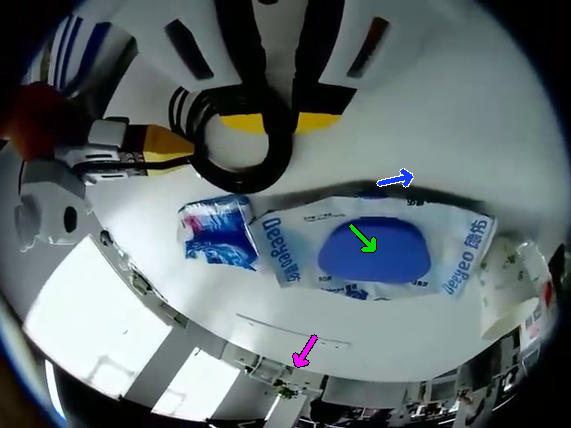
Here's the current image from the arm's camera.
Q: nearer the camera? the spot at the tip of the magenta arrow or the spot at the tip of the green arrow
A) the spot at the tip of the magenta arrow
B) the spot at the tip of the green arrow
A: B
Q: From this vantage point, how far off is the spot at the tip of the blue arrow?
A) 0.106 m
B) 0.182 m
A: A
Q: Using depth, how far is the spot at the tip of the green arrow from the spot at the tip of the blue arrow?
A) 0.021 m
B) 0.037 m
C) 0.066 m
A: C
